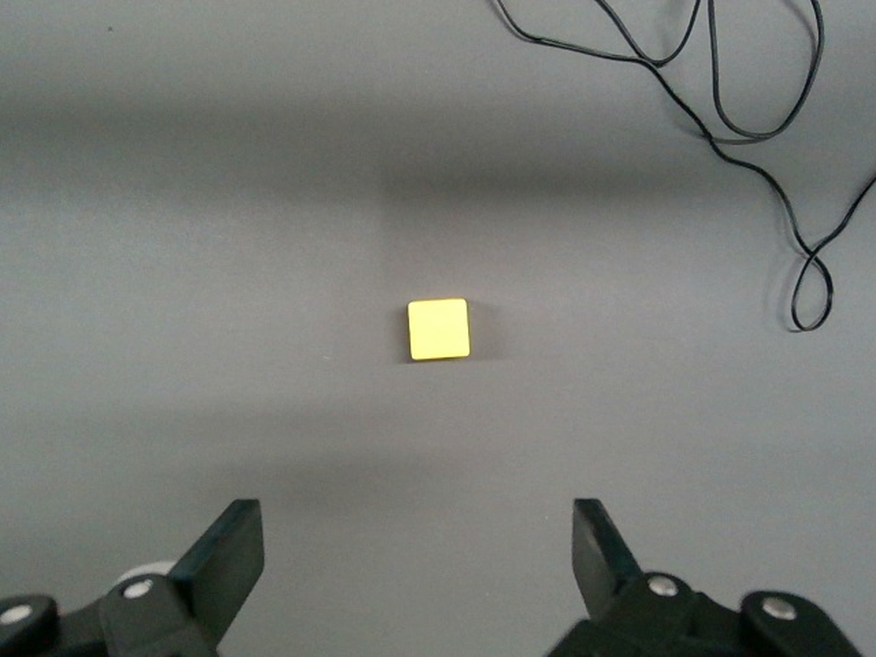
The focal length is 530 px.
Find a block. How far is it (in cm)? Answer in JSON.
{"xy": [435, 320], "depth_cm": 46.0}
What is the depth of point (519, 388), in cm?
51.5
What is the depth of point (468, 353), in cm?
46.2
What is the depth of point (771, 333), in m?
0.51
